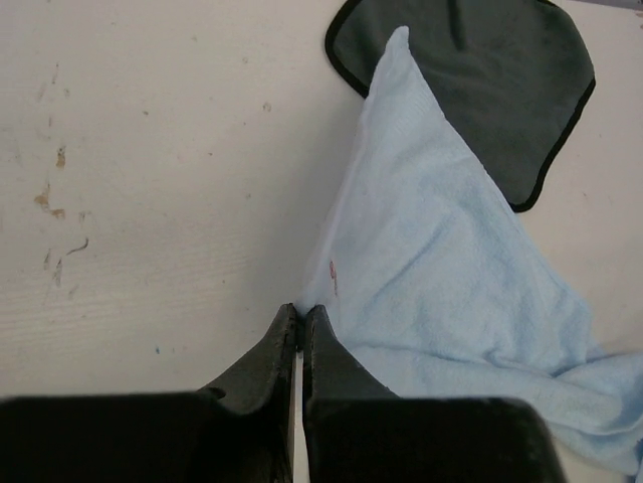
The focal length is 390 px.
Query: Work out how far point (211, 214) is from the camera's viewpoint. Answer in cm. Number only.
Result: 30.8
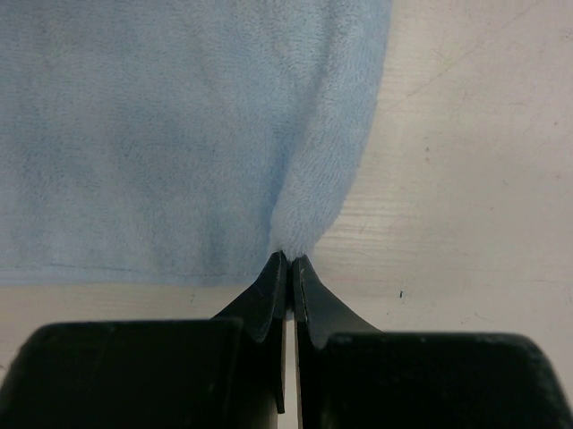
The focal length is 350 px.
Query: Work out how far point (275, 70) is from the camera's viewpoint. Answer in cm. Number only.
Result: 14.8
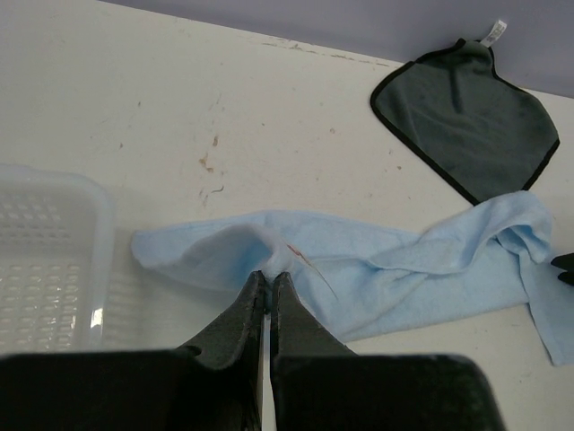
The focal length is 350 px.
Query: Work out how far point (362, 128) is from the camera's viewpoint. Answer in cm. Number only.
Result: 50.3
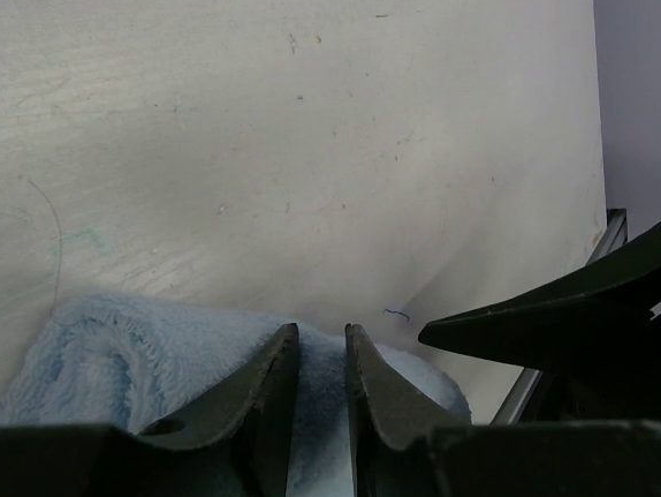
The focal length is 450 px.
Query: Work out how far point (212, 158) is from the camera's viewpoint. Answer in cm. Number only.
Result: 14.9
